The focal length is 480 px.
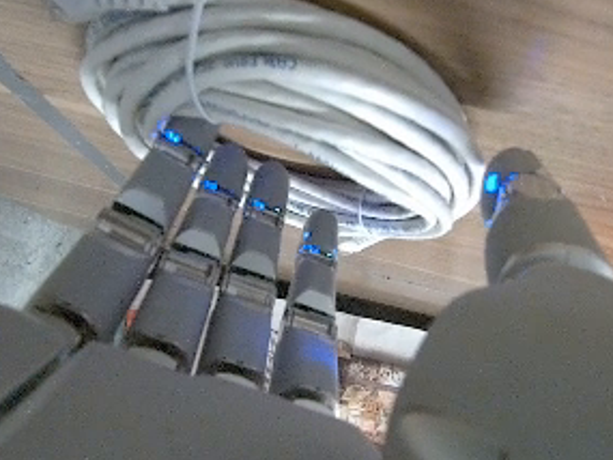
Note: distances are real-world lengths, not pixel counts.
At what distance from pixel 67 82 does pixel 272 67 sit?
138 millimetres

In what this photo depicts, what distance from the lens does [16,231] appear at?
639mm

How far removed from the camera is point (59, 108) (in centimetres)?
24.9

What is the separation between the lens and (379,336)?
0.671 metres

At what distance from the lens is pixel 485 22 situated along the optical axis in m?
0.118

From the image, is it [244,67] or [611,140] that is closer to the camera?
[244,67]

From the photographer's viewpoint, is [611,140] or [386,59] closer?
[386,59]

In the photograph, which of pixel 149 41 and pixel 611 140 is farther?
pixel 611 140

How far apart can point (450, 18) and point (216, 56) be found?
59mm

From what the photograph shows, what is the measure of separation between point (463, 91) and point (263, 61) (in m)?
0.064

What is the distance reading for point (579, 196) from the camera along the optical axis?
0.635ft

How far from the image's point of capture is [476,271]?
0.363 meters

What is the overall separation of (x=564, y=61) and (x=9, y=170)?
0.440 meters

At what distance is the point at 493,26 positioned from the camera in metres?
0.118

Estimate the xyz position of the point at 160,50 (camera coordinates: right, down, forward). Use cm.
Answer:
(-3.7, -4.2, 12.7)

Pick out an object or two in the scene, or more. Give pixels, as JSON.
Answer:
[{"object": "coiled Ethernet cable", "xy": [284, 89]}]

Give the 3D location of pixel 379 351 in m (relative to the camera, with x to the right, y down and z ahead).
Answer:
(0.105, 0.161, 0.668)

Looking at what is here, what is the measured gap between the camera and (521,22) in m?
0.115
